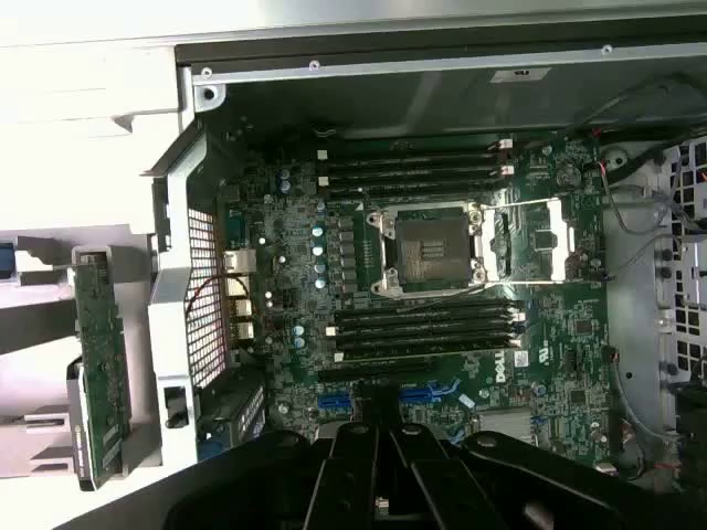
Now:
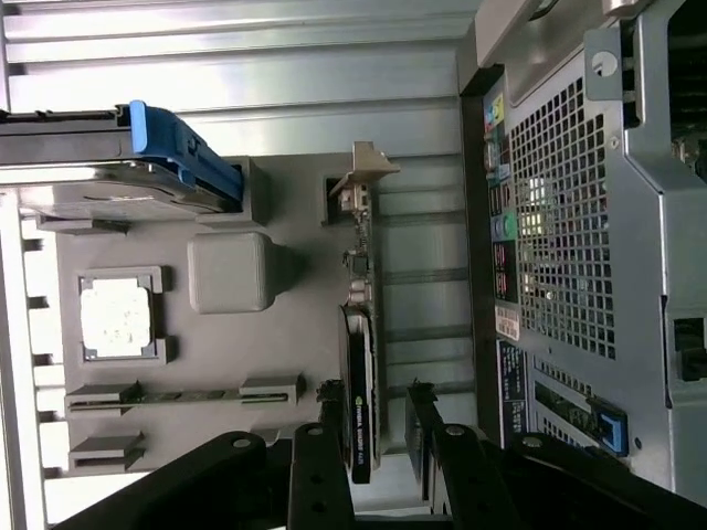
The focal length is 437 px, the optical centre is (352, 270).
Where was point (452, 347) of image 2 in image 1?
hidden
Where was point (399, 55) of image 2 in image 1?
hidden
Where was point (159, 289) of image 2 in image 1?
out of view
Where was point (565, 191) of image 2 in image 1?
hidden
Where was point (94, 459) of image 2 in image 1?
out of view
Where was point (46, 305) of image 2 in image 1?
out of view
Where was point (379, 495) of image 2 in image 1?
hidden
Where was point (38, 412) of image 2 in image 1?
out of view
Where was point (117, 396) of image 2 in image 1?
out of view
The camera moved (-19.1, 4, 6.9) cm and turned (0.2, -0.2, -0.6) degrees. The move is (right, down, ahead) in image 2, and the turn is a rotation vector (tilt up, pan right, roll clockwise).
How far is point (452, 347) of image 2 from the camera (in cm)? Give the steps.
In image 1: hidden, so can't triangulate
Depth ≈ 30.2 cm
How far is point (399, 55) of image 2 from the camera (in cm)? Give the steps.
In image 1: hidden, so can't triangulate
Depth ≈ 29.8 cm
